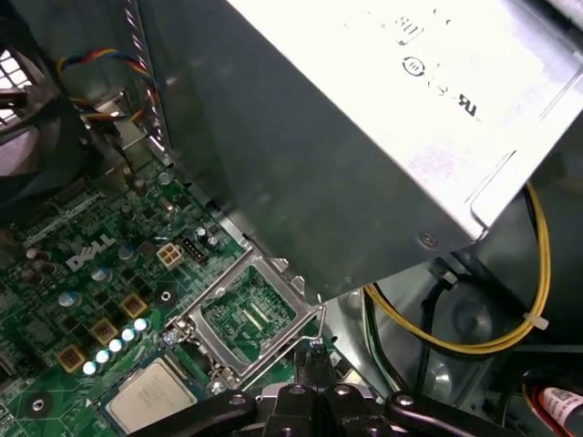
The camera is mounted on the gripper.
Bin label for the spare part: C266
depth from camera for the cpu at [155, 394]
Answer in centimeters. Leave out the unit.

17.8

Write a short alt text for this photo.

Inside of an opened desktop computer

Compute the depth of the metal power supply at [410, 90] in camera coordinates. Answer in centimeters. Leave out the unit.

9.2

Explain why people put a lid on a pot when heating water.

A lid traps heat and steam, so the water boils sooner.

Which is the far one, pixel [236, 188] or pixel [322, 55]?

pixel [236, 188]

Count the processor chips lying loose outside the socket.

There is one loose processor chip.

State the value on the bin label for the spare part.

C266

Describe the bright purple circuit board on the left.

The circuit board on the left is green, not purple.

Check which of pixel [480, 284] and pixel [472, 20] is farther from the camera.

pixel [480, 284]

